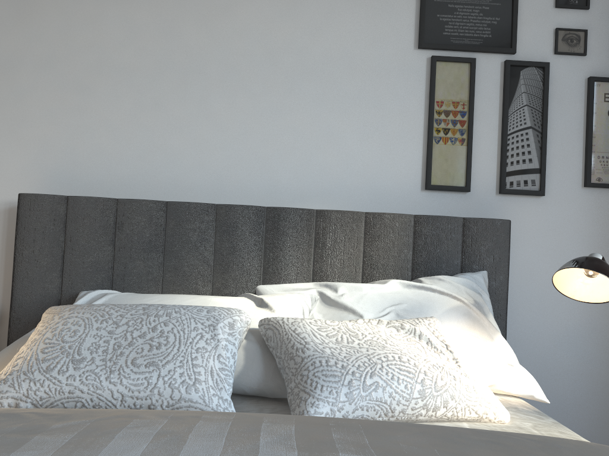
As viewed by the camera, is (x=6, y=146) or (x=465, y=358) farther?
(x=6, y=146)

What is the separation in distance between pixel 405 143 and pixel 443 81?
0.27 meters

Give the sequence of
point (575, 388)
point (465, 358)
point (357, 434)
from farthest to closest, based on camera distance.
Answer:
point (575, 388) > point (465, 358) > point (357, 434)

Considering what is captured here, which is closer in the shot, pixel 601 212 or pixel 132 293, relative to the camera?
pixel 132 293

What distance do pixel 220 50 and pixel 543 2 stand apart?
1.23m

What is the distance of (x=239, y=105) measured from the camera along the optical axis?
1.97 m

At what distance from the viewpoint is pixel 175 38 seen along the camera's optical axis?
1.97 metres

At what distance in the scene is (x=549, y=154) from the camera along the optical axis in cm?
198

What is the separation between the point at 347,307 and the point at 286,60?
97cm

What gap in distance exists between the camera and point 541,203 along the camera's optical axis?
6.46 ft

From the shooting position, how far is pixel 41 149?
1.95 m

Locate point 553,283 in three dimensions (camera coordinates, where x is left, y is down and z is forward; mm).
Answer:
(-670, 124, 1420)

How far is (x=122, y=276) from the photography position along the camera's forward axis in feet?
5.82

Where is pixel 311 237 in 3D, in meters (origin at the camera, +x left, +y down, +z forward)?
(-0.02, 0.00, 1.79)

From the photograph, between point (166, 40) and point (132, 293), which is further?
point (166, 40)

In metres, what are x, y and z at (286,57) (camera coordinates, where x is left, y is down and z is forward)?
(0.07, -0.68, 1.97)

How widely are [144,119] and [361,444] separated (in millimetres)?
1557

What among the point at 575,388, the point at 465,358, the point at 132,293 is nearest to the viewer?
the point at 465,358

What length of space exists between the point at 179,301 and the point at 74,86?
3.20 ft

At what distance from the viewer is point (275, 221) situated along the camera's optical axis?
1.79 metres

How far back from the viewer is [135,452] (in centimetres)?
68

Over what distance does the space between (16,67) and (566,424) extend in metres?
2.42

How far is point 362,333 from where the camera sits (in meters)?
1.27
